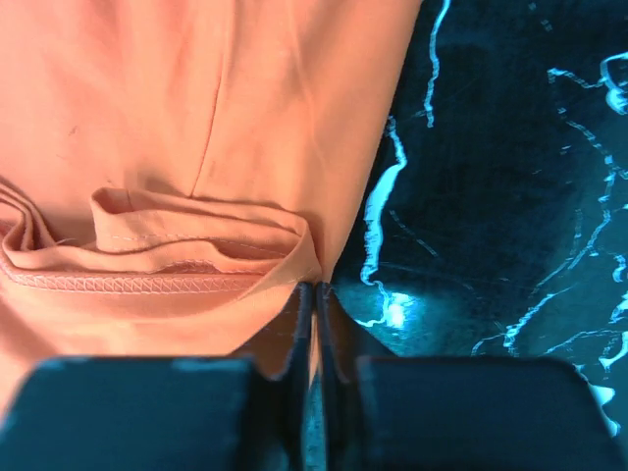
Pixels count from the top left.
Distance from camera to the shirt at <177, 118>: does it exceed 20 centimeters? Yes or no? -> No.
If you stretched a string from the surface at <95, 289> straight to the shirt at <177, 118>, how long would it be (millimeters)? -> Around 86 millimeters.
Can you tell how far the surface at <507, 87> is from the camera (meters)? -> 0.115 meters, roughly.
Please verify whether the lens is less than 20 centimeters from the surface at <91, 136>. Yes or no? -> Yes.
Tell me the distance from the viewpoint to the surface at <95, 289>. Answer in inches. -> About 6.6 inches from the camera.
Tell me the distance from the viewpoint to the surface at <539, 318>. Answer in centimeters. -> That's 13.9 centimeters.
